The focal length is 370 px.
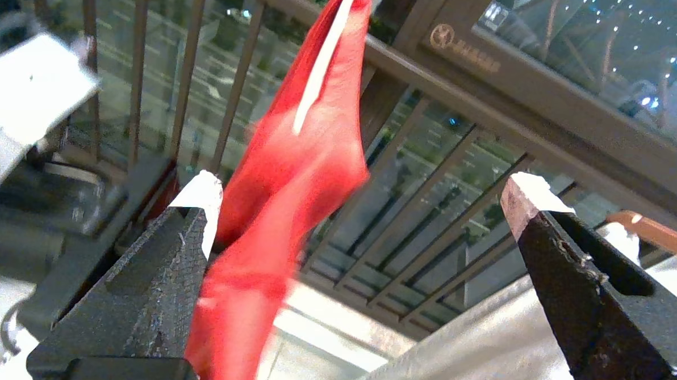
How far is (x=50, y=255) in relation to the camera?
169mm

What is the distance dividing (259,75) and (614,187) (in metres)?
0.782

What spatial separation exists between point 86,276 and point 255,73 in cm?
72.3

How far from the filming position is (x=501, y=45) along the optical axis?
2.195 feet

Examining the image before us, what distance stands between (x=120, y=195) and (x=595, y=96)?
79.7 cm

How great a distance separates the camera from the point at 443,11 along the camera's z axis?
2.156ft

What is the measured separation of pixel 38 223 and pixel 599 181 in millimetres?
873

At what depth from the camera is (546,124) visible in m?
0.725

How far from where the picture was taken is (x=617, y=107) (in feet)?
2.273

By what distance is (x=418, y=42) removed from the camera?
70.0 cm

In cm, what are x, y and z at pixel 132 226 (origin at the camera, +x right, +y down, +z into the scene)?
(-10.9, 1.9, 19.1)

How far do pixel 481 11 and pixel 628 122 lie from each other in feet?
1.160

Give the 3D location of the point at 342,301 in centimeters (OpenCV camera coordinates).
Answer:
(1.2, 38.9, 127.2)

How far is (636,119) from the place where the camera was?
27.37 inches

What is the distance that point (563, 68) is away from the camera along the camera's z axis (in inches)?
26.59

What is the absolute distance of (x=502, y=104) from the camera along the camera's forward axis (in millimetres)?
724

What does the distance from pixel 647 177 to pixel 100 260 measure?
36.37 inches

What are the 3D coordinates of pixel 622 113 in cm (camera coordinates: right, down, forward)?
(53.8, -14.5, 69.5)
